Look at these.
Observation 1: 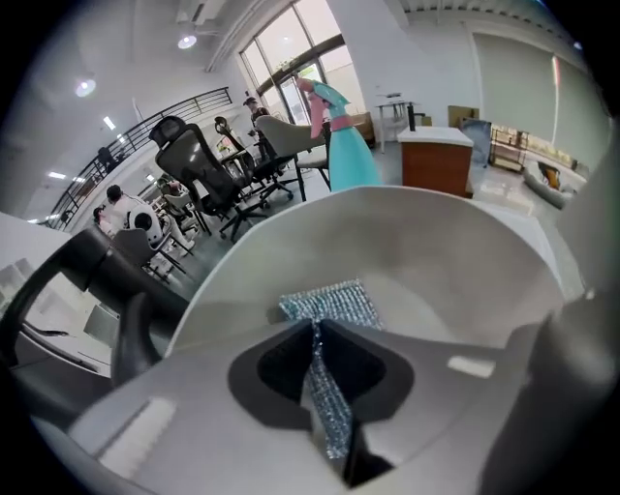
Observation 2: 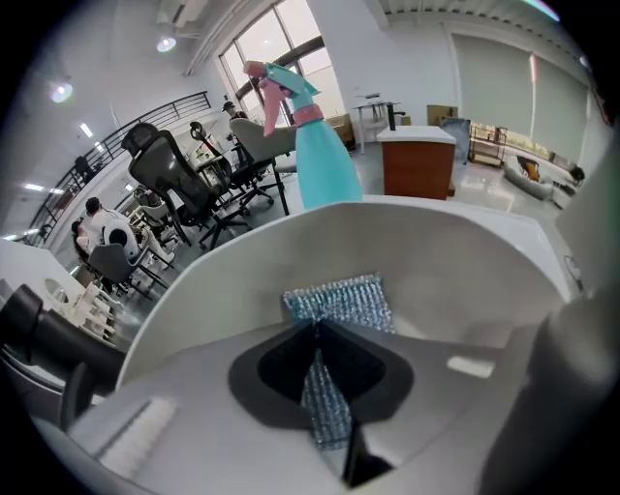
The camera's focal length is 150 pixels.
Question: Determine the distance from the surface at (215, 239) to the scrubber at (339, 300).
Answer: Best guess: 1.476 m.

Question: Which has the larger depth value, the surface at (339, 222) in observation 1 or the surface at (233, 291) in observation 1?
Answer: Probably the surface at (339, 222) in observation 1.

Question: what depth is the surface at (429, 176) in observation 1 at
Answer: It's about 0.693 m away.

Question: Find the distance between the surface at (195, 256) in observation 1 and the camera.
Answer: I'd say 1.508 m.

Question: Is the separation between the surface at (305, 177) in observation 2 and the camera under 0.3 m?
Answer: Yes.

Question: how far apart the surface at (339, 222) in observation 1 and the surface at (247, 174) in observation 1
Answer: Close to 1.386 m.

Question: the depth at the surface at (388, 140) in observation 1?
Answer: 2.711 m from the camera.

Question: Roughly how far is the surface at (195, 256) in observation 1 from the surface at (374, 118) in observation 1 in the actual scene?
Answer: Best guess: 4.216 m.

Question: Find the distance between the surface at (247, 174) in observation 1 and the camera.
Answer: The surface at (247, 174) in observation 1 sits about 1.190 m away.

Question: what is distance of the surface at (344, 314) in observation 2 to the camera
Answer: The camera is 0.115 m from the surface at (344, 314) in observation 2.

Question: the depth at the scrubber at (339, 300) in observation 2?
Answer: Around 0.120 m.

